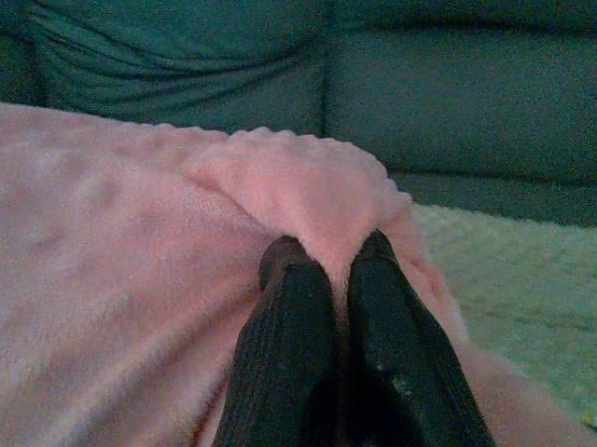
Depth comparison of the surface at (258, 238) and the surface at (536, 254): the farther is the surface at (536, 254).
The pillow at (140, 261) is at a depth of ten centimetres.
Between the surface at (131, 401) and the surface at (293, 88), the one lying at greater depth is the surface at (293, 88).
